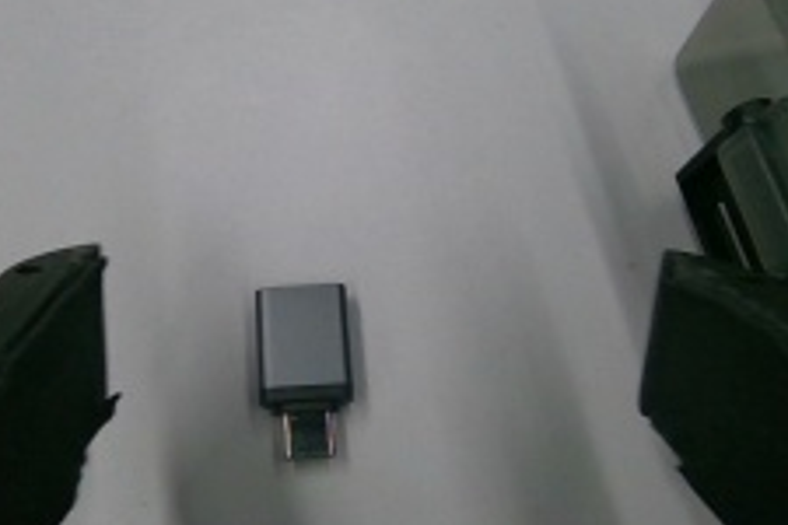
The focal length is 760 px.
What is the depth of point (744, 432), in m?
0.074
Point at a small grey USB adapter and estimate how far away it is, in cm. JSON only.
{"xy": [299, 313], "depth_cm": 11.9}
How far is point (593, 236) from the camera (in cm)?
12.8
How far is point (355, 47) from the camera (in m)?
0.145
